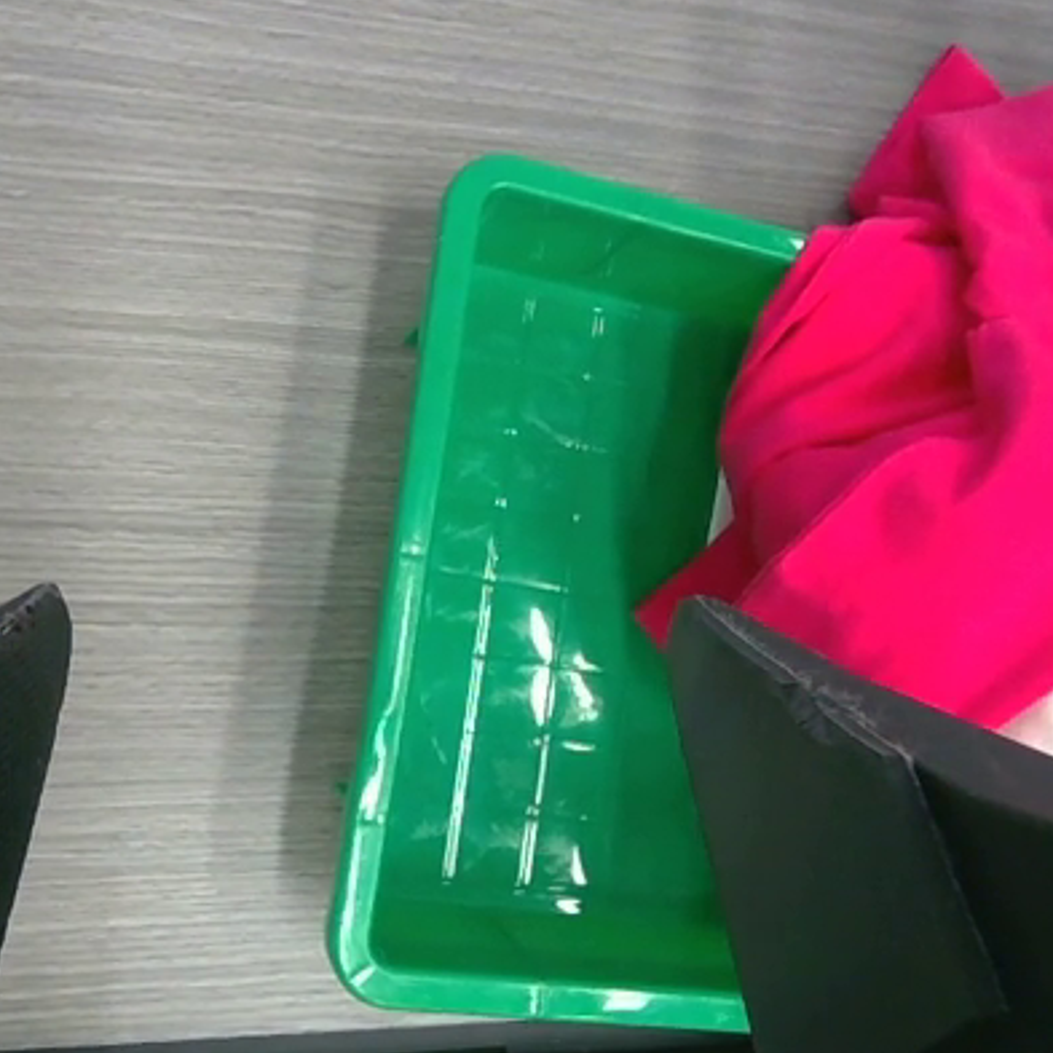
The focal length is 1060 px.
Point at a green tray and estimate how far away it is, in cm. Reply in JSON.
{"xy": [526, 864], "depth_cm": 35.5}
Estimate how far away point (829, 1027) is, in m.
0.098
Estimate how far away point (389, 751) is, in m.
0.293
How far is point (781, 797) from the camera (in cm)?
11.0
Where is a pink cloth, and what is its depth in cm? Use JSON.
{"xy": [992, 443], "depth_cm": 28.3}
